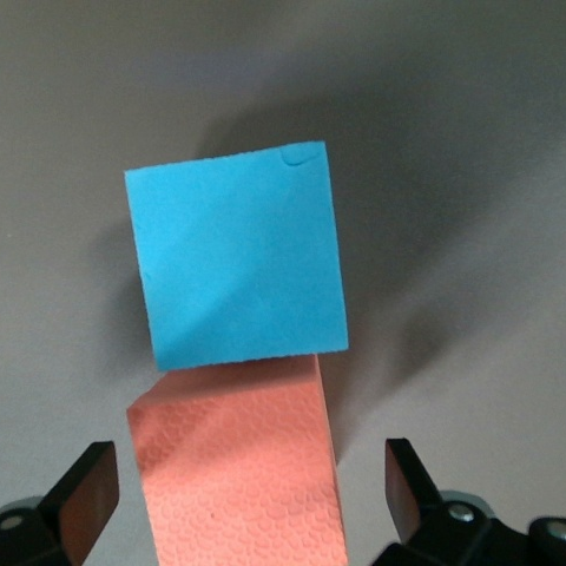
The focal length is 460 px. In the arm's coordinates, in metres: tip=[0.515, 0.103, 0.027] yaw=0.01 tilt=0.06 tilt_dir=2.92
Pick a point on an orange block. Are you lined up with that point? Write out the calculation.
Orange block: pixel (238, 465)
Going straight down, the gripper lands at: (252, 451)
Error right in the image ≈ -0.001 m
Error up in the image ≈ 0.009 m (measured parallel to the ground, though from here the point appears below the landing spot)
Image right, in the arm's axes = (cos(yaw), sin(yaw)) = (cos(0.01), sin(0.01)) = (1.000, 0.010)
Image up, in the arm's axes = (-sin(yaw), cos(yaw)) = (-0.010, 1.000)
Move = error right · image right + error up · image up = -0.001 · (1.000, 0.010) + 0.009 · (-0.010, 1.000) = (-0.001, 0.009) m
Target = tip + move = (0.515, 0.103) + (-0.001, 0.009) = (0.514, 0.112) m
Length of the move = √((-0.001)² + 0.009²) = 0.009 m
Lined up (within 0.02 m)? 0.009 < 0.02, so yes
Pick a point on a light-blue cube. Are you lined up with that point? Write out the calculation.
Light-blue cube: pixel (238, 265)
Going straight down, the gripper lands at: (252, 451)
Error right in the image ≈ 0.000 m
Error up in the image ≈ 0.069 m
Image right, in the arm's axes = (cos(yaw), sin(yaw)) = (cos(0.01), sin(0.01)) = (1.000, 0.010)
Image up, in the arm's axes = (-sin(yaw), cos(yaw)) = (-0.010, 1.000)
Move = error right · image right + error up · image up = 0.000 · (1.000, 0.010) + 0.069 · (-0.010, 1.000) = (-0.001, 0.069) m
Target = tip + move = (0.515, 0.103) + (-0.001, 0.069) = (0.514, 0.172) m
Length of the move = √((-0.001)² + 0.069²) = 0.069 m
Lined up (within 0.02 m)? 0.069 ≥ 0.02, so no
